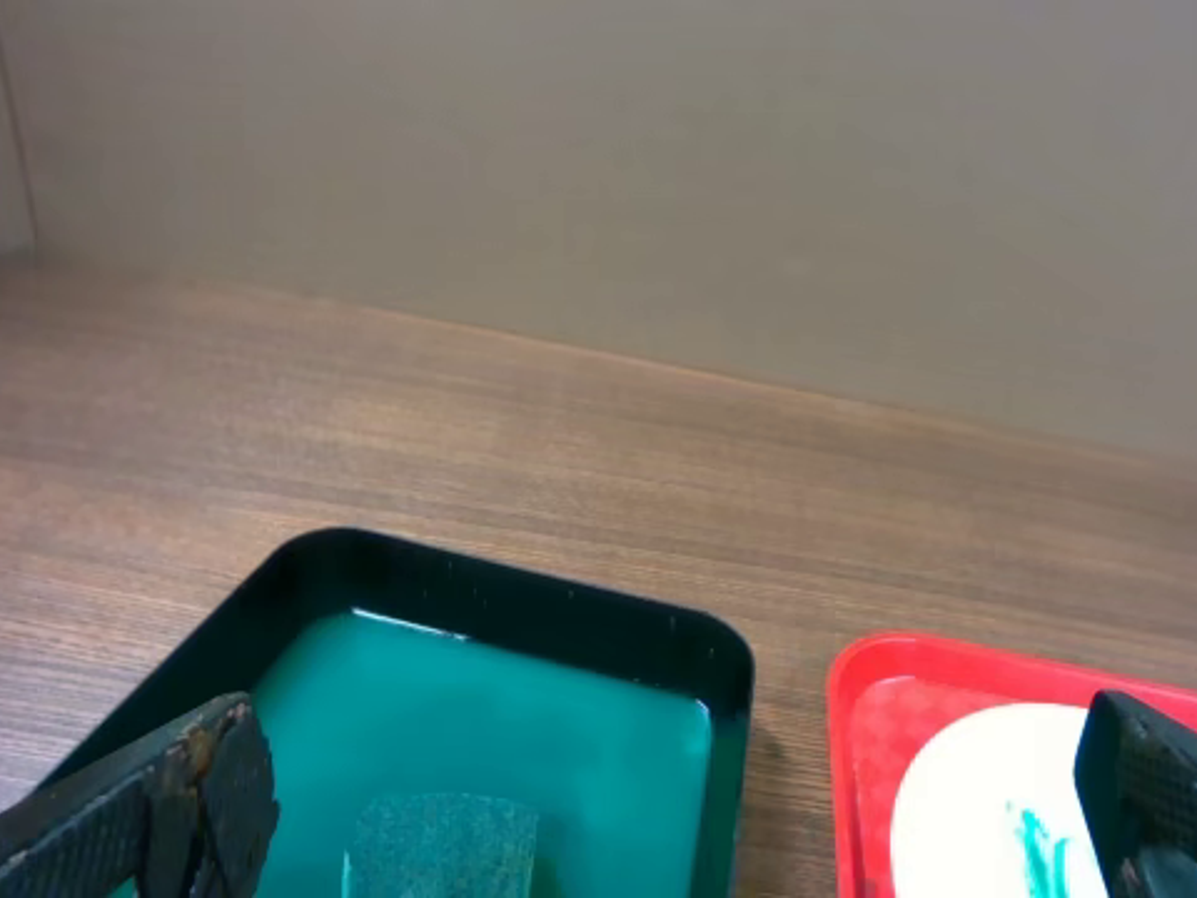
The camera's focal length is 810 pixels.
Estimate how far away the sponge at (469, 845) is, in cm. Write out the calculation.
True size ≈ 5.1 cm
Endpoints: (350, 845), (534, 845)
Size in the image = 534 - 350 = 184 px
Distance = focal length · true size / size in the image = 810 · 5.1 / 184 = 22.5 cm
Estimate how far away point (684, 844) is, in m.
0.27
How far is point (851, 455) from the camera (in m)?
0.54
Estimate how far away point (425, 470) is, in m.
0.44
